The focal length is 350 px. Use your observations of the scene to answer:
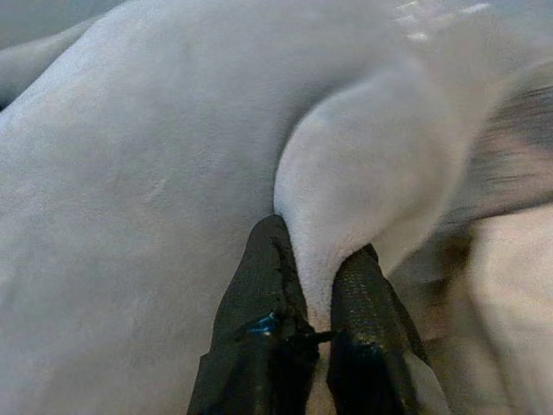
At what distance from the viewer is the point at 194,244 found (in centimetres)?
9.7

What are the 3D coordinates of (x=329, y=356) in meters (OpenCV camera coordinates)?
(0.010, 0.029, 0.067)

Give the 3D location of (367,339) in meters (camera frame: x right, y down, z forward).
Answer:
(0.016, 0.023, 0.060)

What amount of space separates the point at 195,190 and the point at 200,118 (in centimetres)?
2.5

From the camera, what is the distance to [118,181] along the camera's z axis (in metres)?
0.105

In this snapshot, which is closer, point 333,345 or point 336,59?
point 333,345

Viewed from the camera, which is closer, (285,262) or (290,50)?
(285,262)

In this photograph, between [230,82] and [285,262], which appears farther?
[230,82]

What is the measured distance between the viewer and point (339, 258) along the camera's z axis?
0.238 feet

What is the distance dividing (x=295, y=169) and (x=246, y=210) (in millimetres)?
23

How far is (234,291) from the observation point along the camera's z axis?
0.228 ft

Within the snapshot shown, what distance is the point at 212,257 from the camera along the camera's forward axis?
0.096m

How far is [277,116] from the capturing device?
11.1 centimetres

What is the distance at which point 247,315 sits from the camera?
0.063 metres

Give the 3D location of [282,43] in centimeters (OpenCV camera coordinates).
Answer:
(0.3, -5.5, 12.0)

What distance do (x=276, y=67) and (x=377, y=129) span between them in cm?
4.1

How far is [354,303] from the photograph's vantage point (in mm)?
65

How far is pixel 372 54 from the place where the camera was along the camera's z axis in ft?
0.402
